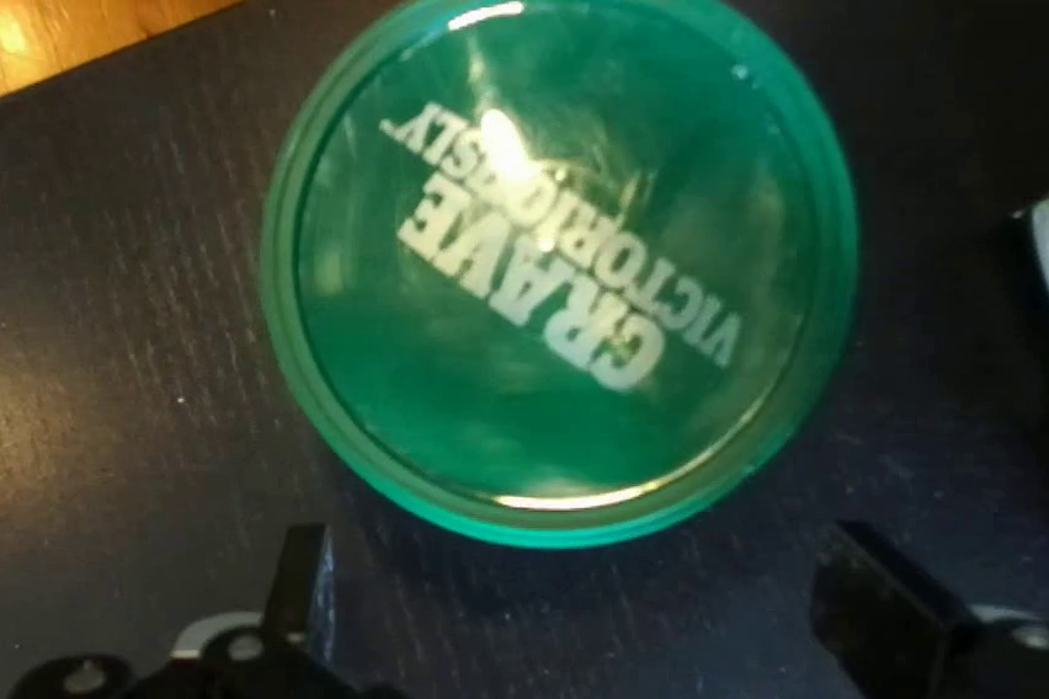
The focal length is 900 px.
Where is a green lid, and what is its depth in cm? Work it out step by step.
Position in the image: (558, 262)
Edges: (264, 273), (855, 273)
Apparent span = 855 - 264 = 591 px
Actual span: about 8.6 cm
Depth = focal length * actual span / apparent span = 900 * 8.6 / 591 = 13.1 cm
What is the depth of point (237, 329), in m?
0.201
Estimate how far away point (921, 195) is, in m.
0.188
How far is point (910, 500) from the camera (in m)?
0.186
